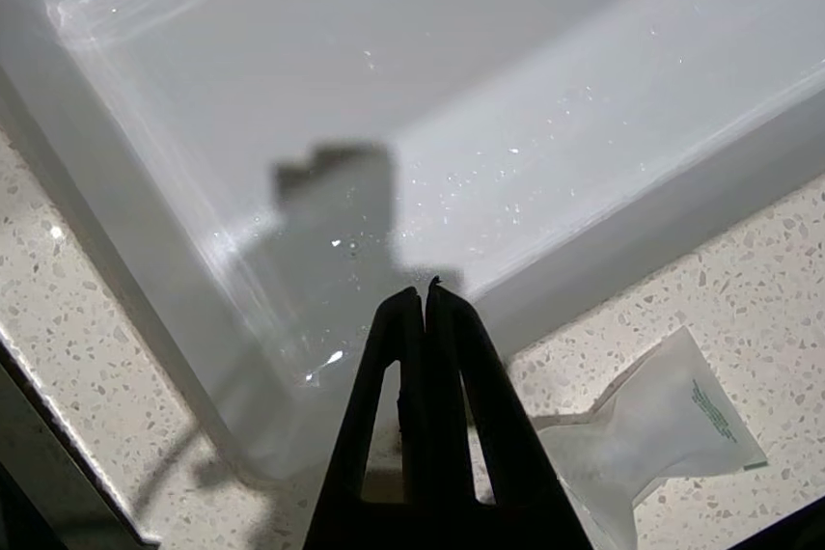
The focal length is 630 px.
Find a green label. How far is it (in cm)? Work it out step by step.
Pixel: (703, 403)
Edge pixels: (693, 389), (735, 442)
Size in pixels = sqrt((735 - 693)**2 + (442 - 389)**2) = 68 px
Physical size ~ 2.7 cm
Distance = focal length * physical size / size in pixels = 630 * 2.7 / 68 = 25.0 cm
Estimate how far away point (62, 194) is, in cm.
26.1
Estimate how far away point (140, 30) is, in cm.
25.5
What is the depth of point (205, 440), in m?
0.27
